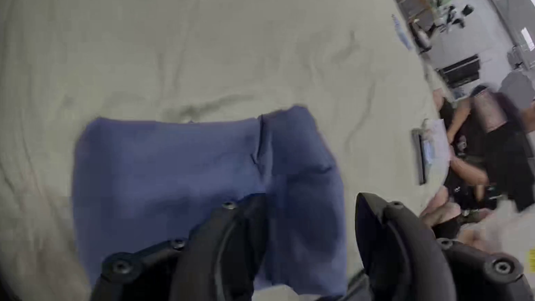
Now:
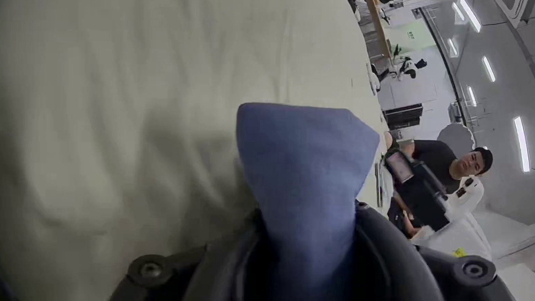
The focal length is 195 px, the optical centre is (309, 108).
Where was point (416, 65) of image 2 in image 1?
[462, 13]
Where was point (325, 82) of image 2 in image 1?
[277, 34]
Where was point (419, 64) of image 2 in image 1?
[465, 11]
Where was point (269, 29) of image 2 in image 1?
[160, 3]
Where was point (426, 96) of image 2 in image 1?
[481, 46]
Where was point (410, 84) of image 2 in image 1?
[461, 35]
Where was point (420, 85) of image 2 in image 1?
[472, 34]
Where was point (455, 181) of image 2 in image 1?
[521, 139]
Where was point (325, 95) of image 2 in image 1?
[277, 50]
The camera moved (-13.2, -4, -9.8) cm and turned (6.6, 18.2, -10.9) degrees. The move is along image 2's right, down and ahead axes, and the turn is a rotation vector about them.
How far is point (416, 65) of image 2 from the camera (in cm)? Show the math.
Match in image 1: (462, 13)
Lens distortion: too large to triangulate
Depth by eye ≈ 395.6 cm
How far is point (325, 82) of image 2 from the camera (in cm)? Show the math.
Match in image 1: (277, 34)
Lens distortion: small
With the camera's turn undone = (277, 34) rotated by (-6.6, -18.2, 10.9) degrees = (225, 42)
Shift in x = 225 - 325 = -100 px
Pixels from centre = 225 - 309 = -84 px
Depth = (focal length · move right - pixels from centre · move ahead) / shift = (195 · (-13.2) - (-84) · (-9.8)) / (-100) = (-2574 - 823.2) / (-100) = -3397.2 / (-100) = 34.0 cm
